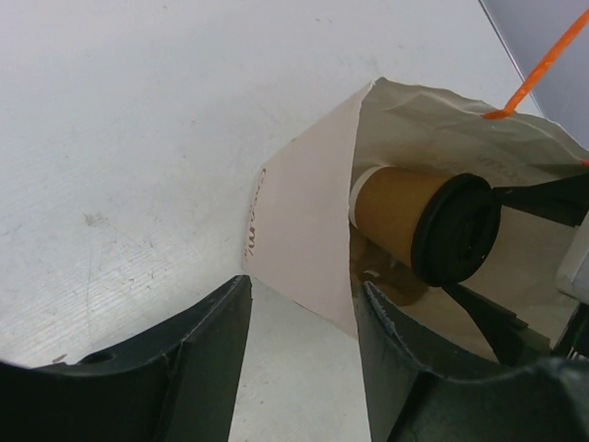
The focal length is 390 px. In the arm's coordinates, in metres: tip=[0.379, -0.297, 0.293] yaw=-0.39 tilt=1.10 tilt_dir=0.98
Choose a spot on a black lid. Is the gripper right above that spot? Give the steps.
Black lid: at (458, 225)
Where the gripper would land: (216, 302)
Gap right in the picture ≈ 0.134 m
Gap up in the picture ≈ 0.050 m
Picture right, in the arm's axes = (cos(yaw), sin(yaw)) = (cos(-0.39), sin(-0.39)) = (0.925, -0.380)
Picture up, in the arm's axes = (-sin(yaw), cos(yaw)) = (0.380, 0.925)
Move = gap right · picture right + gap up · picture up = 0.134 · (0.925, -0.380) + 0.050 · (0.380, 0.925) = (0.143, -0.005) m
Goal = tip + move = (0.379, -0.297) + (0.143, -0.005) = (0.522, -0.302) m
Length of the move = √(0.143² + (-0.005)²) = 0.143 m
Lined up (within 0.02 m)? 0.143 ≥ 0.02, so no
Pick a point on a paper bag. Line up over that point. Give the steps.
Paper bag: at (418, 128)
Where the gripper would land: (216, 302)
Gap right in the picture ≈ 0.103 m
Gap up in the picture ≈ 0.114 m
Picture right, in the arm's axes = (cos(yaw), sin(yaw)) = (cos(-0.39), sin(-0.39)) = (0.925, -0.380)
Picture up, in the arm's axes = (-sin(yaw), cos(yaw)) = (0.380, 0.925)
Move = gap right · picture right + gap up · picture up = 0.103 · (0.925, -0.380) + 0.114 · (0.380, 0.925) = (0.139, 0.066) m
Goal = tip + move = (0.379, -0.297) + (0.139, 0.066) = (0.518, -0.231) m
Length of the move = √(0.139² + 0.066²) = 0.154 m
Already lined up (within 0.02 m)? 0.154 ≥ 0.02, so no
